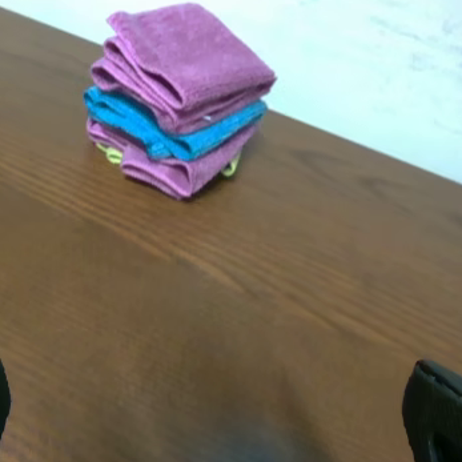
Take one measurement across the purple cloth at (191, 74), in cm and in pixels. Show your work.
True size ≈ 13.5 cm
Edges: (108, 19), (241, 107)
Apparent size = sqrt((241 - 108)^2 + (107 - 19)^2) = 159 px
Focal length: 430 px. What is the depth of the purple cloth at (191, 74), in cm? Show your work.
Distance from the camera = focal length * true size / apparent size = 430 * 13.5 / 159 = 36.5 cm
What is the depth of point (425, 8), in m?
0.52
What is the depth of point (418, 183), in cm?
54.6
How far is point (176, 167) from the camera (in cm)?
37.3
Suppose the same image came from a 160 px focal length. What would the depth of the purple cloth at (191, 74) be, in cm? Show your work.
Distance from the camera = focal length * true size / apparent size = 160 * 13.5 / 159 = 13.6 cm
